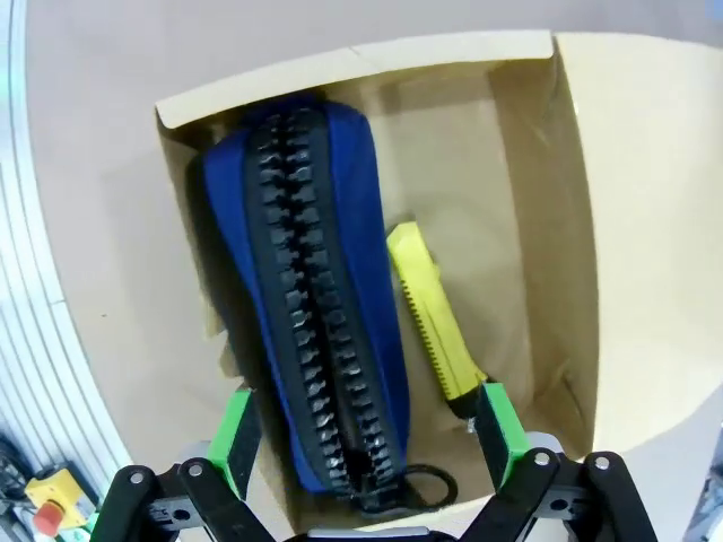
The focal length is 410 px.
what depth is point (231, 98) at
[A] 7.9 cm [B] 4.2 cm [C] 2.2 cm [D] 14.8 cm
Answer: D
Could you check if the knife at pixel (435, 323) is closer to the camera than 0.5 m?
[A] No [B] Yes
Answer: B
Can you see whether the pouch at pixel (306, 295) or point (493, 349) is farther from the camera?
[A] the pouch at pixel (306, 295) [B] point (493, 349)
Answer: B
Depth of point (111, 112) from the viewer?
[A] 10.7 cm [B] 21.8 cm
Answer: B
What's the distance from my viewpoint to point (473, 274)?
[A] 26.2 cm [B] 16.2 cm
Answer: A
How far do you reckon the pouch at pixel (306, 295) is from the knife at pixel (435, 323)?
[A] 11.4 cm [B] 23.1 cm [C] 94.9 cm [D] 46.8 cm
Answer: A
